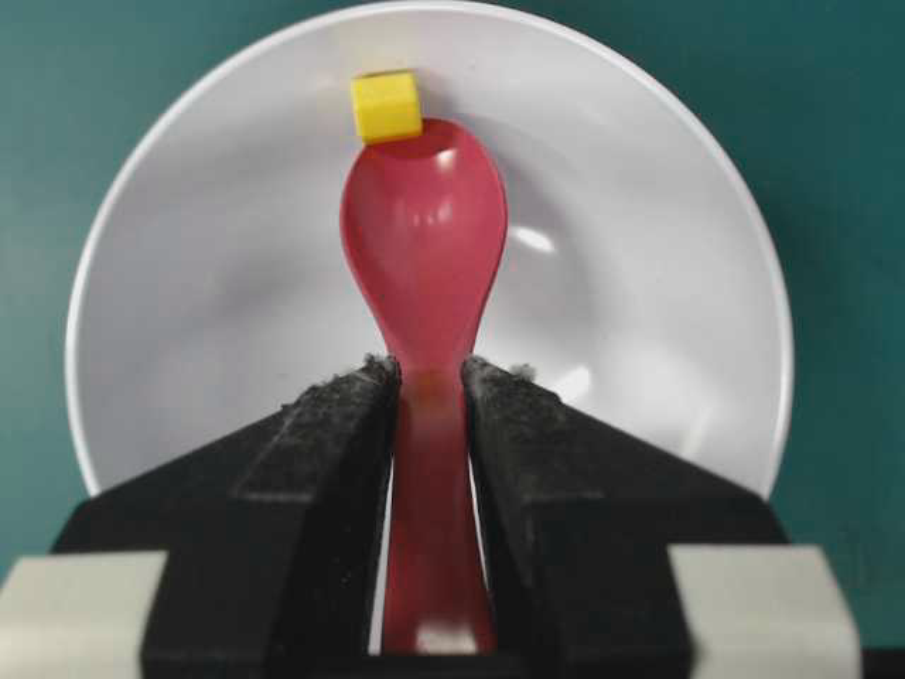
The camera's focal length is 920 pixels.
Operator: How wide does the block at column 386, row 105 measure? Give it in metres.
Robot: about 0.016 m
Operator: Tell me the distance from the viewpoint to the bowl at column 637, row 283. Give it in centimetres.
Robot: about 22.9 cm
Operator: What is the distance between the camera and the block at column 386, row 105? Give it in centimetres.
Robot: about 21.0 cm
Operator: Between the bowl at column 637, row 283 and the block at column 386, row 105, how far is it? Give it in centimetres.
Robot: about 7.5 cm
